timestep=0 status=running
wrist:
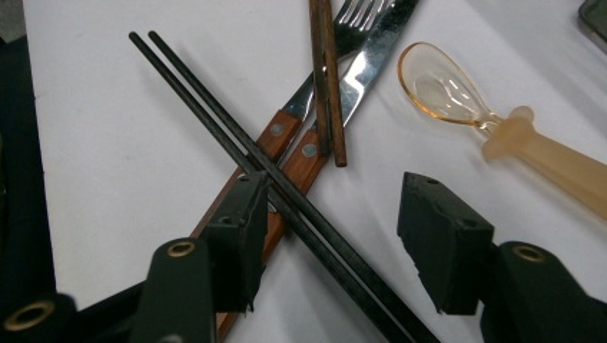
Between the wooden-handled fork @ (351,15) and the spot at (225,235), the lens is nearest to the spot at (225,235).
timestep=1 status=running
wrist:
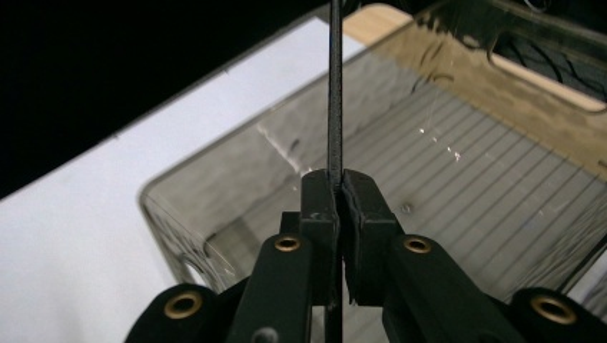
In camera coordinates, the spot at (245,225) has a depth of 22.4 centimeters.
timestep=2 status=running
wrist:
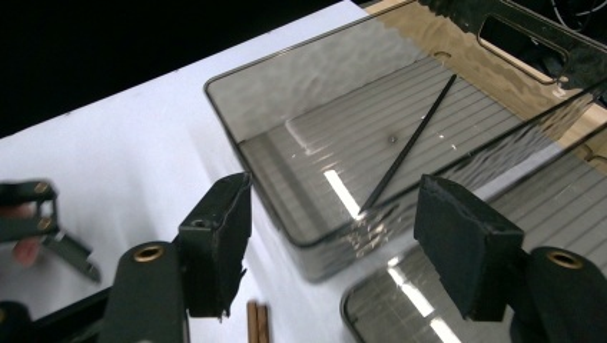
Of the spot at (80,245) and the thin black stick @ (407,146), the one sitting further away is the thin black stick @ (407,146).
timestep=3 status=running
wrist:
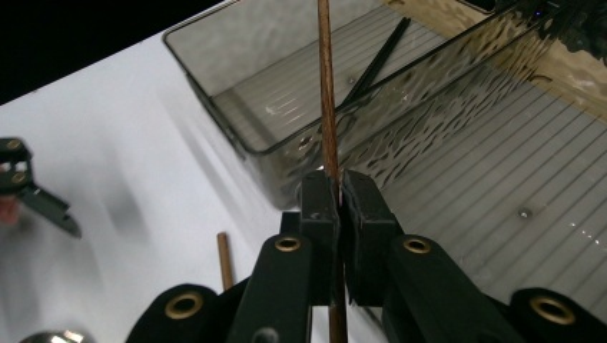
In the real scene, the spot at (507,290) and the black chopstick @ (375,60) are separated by 21.8 centimeters, point to point.
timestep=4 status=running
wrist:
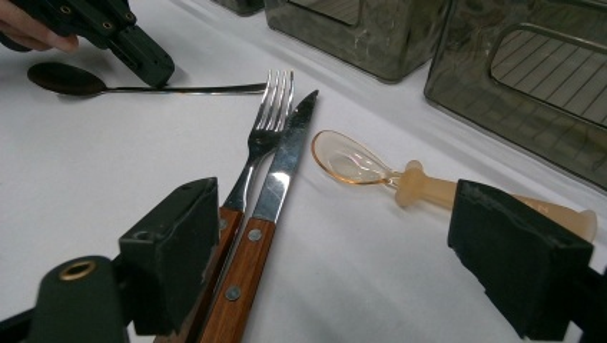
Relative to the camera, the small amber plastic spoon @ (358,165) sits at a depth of 17.4 centimeters.
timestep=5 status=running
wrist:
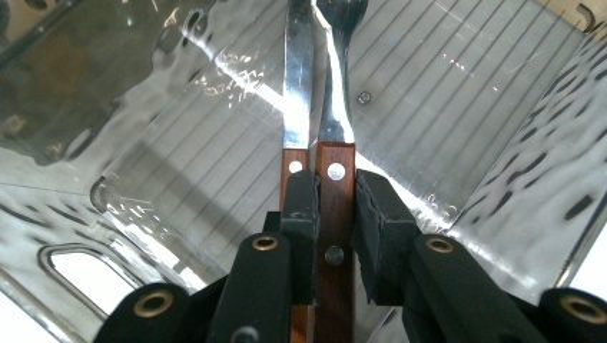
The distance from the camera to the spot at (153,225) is 15.1 centimeters.
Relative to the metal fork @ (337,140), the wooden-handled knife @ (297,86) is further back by 5.5 centimeters.
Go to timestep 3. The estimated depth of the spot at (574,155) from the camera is 22.6 centimeters.
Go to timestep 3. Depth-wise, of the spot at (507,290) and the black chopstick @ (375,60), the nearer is the spot at (507,290).
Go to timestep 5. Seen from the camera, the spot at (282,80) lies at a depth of 16.3 centimeters.
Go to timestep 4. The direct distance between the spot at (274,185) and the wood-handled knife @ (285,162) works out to 1.7 centimeters.
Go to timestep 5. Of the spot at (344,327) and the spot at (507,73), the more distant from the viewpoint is the spot at (507,73).
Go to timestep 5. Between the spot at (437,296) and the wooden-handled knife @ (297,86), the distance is 11.8 centimeters.
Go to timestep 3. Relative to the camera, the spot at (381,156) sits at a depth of 19.3 centimeters.
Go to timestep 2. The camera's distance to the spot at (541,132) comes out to 21.3 centimeters.
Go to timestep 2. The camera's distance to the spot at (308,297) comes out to 21.2 centimeters.
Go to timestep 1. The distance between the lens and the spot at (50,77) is 32.1 centimeters.
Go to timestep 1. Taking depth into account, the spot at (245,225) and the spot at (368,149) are 11.0 centimeters apart.
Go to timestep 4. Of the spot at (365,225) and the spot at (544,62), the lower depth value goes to the spot at (365,225).
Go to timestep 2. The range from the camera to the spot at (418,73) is 32.5 centimeters.
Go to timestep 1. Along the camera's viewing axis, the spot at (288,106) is 18.9 centimeters out.
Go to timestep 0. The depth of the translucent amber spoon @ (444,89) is 13.7 centimeters.
